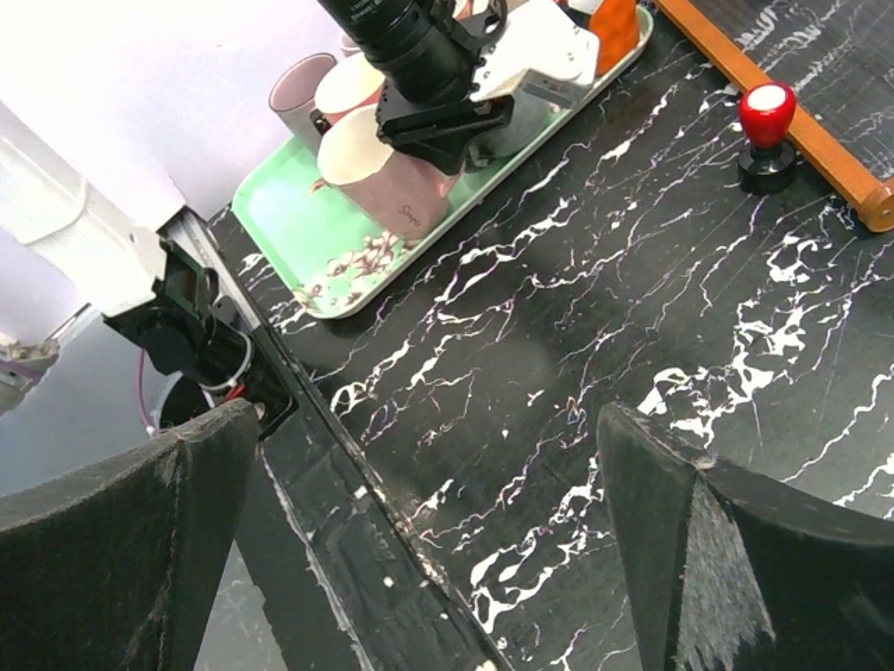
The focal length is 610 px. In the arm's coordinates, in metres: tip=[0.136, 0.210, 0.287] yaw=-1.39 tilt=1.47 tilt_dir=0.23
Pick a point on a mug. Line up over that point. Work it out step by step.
Mug: at (387, 181)
Spot straight below the gripper: (638, 602)
Offset right in the picture ≈ -0.129 m
Offset up in the picture ≈ 0.319 m
Picture right, in the arm's axes = (cos(yaw), sin(yaw)) = (cos(-1.39), sin(-1.39)) = (0.180, -0.984)
Picture up, in the arm's axes = (-sin(yaw), cos(yaw)) = (0.984, 0.180)
Move = offset right * picture right + offset up * picture up = -0.129 * (0.180, -0.984) + 0.319 * (0.984, 0.180) = (0.291, 0.184) m
New position = tip + move = (0.136, 0.210) + (0.291, 0.184) = (0.427, 0.394) m
Distance to move = sqrt(0.291^2 + 0.184^2) = 0.344 m
Lined up before the move (within 0.02 m)? 0.344 >= 0.02, so no
